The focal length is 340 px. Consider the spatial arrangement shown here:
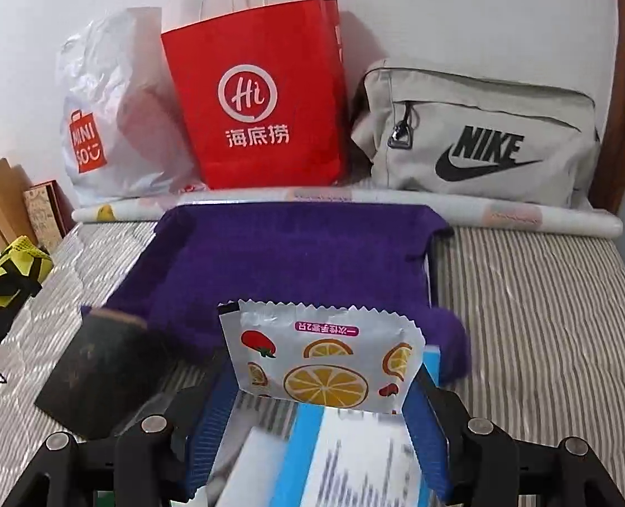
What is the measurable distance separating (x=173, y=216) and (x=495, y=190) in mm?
423

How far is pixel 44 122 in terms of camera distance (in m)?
0.611

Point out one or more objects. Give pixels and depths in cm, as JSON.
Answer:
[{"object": "fruit-printed sachet", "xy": [321, 354], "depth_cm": 9.8}, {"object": "folded purple towel", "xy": [300, 259], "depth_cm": 38.9}, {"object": "dark flat card", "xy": [99, 382], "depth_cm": 22.1}, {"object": "grey-and-white striped sheet", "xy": [561, 315], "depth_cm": 28.5}, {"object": "grey Nike pouch", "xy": [477, 137], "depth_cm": 36.8}]

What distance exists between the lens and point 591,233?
0.352m

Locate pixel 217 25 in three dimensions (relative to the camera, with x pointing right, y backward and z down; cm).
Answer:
(-12.3, -36.2, -29.8)

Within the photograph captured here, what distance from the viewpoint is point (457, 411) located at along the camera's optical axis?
76 mm

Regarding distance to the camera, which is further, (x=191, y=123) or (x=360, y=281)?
(x=191, y=123)

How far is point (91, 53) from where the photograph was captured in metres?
0.376

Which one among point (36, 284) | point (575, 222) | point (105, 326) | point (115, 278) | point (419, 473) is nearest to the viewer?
point (419, 473)

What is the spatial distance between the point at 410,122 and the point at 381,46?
0.535 ft

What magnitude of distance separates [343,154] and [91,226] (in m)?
0.459

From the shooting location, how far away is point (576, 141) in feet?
1.099

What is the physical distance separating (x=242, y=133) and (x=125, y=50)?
9.03 inches

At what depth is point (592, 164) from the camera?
0.393 meters

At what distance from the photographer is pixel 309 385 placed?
10.5cm

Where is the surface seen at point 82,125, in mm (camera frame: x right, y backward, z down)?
(-359, -423, -205)

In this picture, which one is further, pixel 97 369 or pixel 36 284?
pixel 97 369

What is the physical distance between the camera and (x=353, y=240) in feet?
1.306
